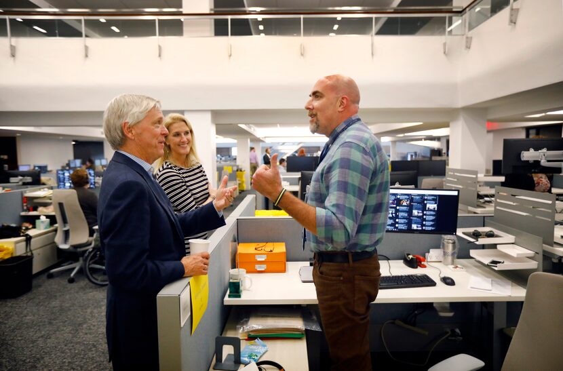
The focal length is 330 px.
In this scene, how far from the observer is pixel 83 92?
180 inches

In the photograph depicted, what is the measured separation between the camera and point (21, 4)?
6410 millimetres

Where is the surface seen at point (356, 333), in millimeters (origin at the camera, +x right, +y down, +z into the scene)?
(275, 543, 1212)

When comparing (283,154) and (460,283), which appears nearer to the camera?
(460,283)

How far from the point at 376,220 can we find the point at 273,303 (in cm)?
71

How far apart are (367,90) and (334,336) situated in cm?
395

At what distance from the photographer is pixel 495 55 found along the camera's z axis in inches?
149

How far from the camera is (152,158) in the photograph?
108 centimetres

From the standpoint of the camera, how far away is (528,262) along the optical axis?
172 centimetres

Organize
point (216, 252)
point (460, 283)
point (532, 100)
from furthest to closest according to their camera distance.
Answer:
point (532, 100), point (460, 283), point (216, 252)

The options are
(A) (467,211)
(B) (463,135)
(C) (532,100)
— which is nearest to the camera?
(A) (467,211)

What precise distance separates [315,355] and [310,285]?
1.12ft

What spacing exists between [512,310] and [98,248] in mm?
3835

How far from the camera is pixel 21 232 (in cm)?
357

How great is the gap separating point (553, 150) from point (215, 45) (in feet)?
13.3

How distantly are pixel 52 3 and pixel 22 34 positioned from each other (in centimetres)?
280

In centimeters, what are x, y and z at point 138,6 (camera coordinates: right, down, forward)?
(-295, -368, 679)

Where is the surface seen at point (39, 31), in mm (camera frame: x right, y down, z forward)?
(-3258, -2075, 4445)

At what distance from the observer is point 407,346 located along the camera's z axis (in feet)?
7.39

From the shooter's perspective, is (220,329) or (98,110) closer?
(220,329)

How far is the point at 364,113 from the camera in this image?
516cm

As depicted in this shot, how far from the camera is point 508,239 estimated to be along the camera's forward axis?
1.84m

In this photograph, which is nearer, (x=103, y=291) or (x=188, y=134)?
(x=188, y=134)
